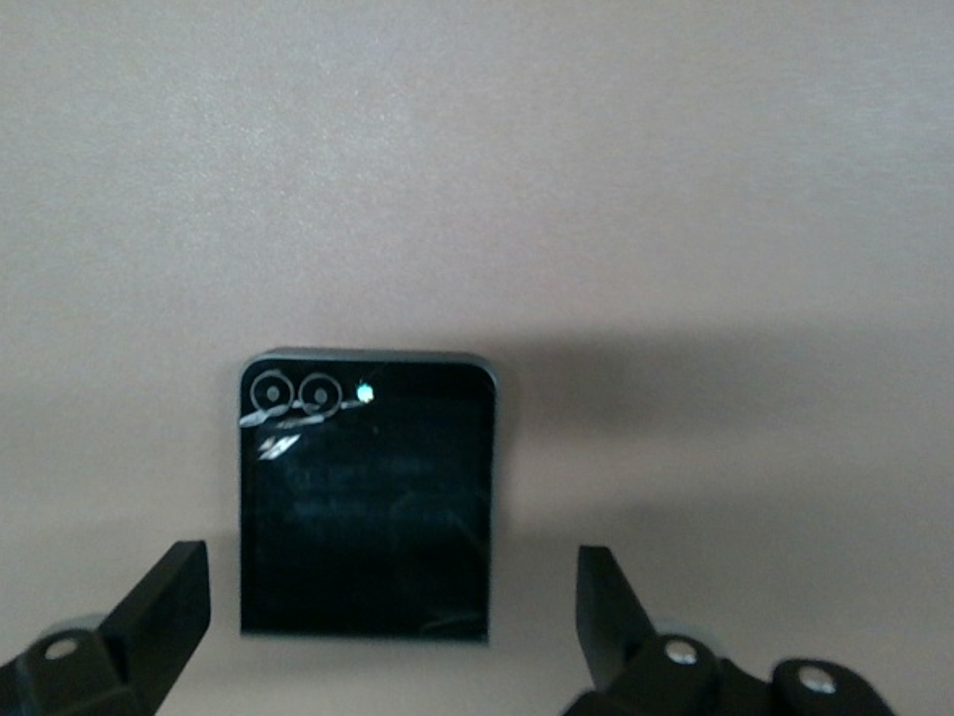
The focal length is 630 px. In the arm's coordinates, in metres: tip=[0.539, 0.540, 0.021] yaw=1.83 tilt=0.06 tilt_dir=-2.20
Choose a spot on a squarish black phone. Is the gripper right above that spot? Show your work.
Squarish black phone: at (368, 494)
Where the gripper would land: (404, 535)
Error right in the image ≈ -0.010 m
Error up in the image ≈ 0.013 m
Image right, in the arm's axes = (cos(yaw), sin(yaw)) = (cos(1.83), sin(1.83)) = (-0.256, 0.967)
Image up, in the arm's axes = (-sin(yaw), cos(yaw)) = (-0.967, -0.256)
Move = error right · image right + error up · image up = -0.010 · (-0.256, 0.967) + 0.013 · (-0.967, -0.256) = (-0.010, -0.013) m
Target = tip + move = (0.539, 0.540) + (-0.010, -0.013) = (0.529, 0.527) m
Distance to move = √((-0.010)² + (-0.013)²) = 0.016 m
Lined up (within 0.02 m)? 0.016 < 0.02, so yes
